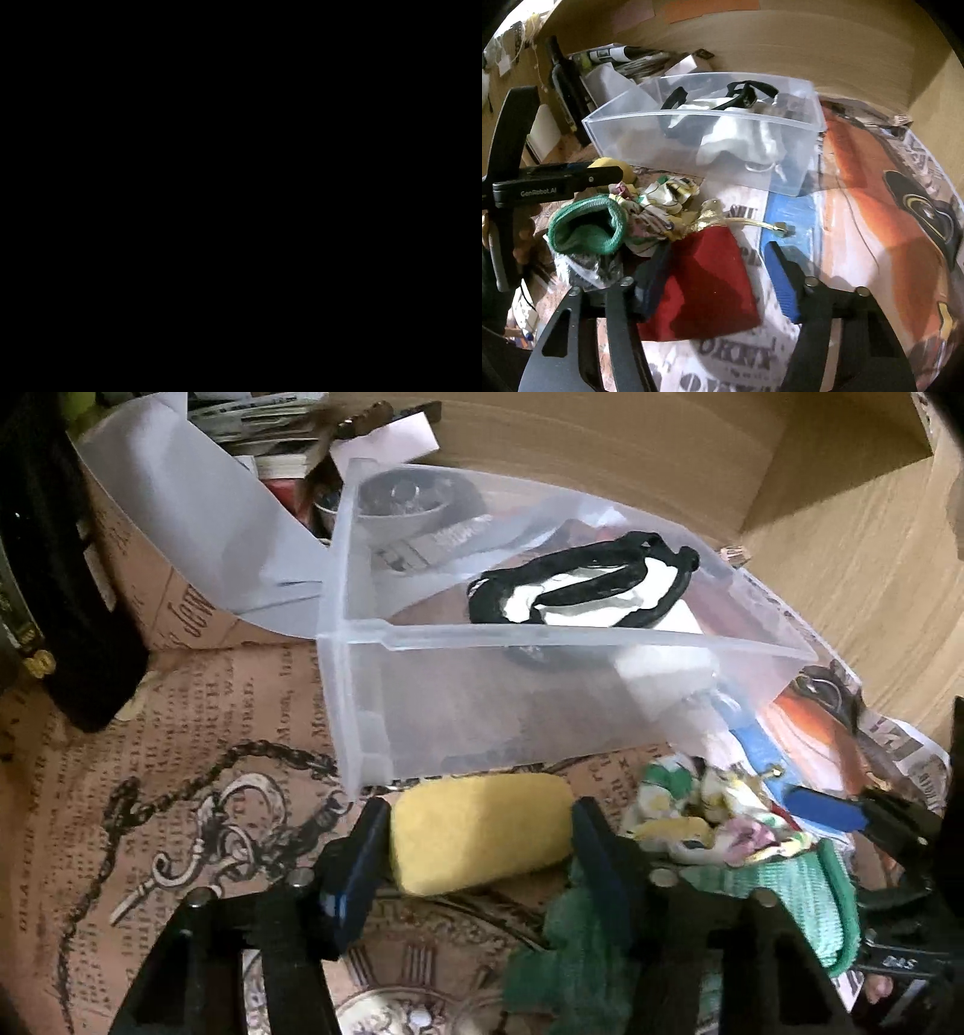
**At what distance from the camera does the gold drawstring near column 747, row 223 appear (centimetres)? Number only.**
14.3

**Taking pixel column 703, row 177 as the reference, how far behind it is the wooden wall near column 784, row 45 in depth (centimetres)? Number only.**
5.7

**depth of pixel column 664, row 341
Give it in centimetres. Number only.**
8.5

**From where the camera is, is pixel column 615, row 192 the more distant one compared to pixel column 780, row 264? Return a boolean.**
true

**How far does the camera sit from the red velvet pouch near column 711, row 281 (centimetres)? Number only.**
10.5

